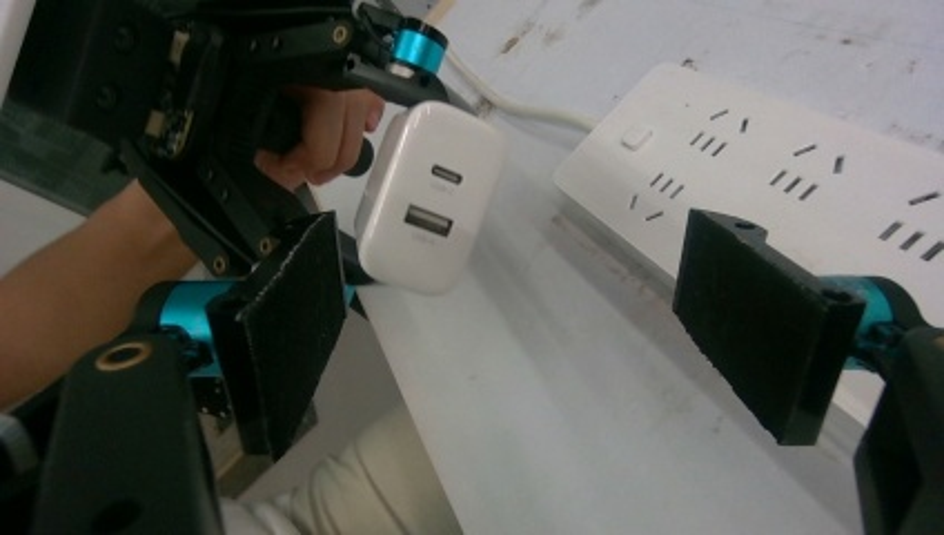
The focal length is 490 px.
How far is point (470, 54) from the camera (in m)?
0.436
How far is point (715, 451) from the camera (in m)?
0.186
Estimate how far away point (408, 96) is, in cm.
14.3
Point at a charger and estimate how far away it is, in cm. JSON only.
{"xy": [430, 210], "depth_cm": 12.1}
